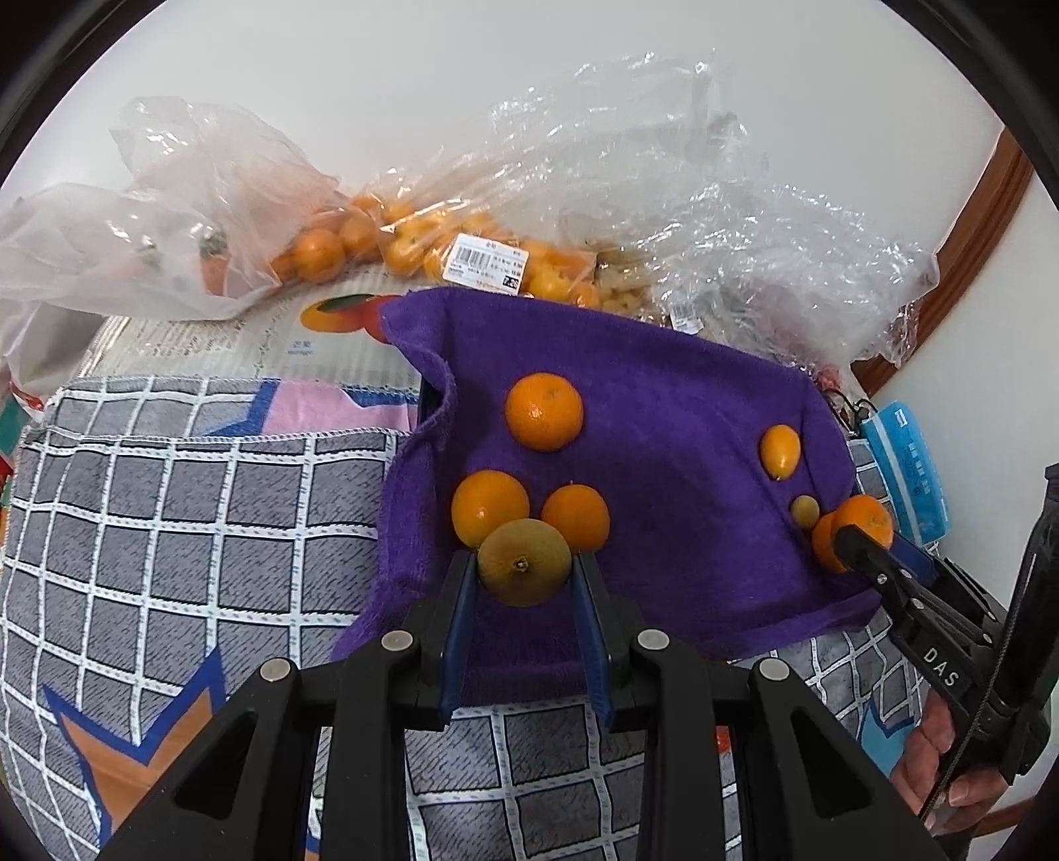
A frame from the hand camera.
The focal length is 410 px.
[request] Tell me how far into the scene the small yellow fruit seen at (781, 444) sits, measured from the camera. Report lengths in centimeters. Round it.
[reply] 25
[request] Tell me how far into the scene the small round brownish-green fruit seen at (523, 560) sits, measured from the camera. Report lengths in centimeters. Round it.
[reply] 11
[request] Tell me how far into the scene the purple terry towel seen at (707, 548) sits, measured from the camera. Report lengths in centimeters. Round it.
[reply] 21
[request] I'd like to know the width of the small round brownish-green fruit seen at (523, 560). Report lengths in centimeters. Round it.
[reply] 3
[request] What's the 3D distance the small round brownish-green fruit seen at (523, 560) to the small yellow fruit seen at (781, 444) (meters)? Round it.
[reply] 0.23
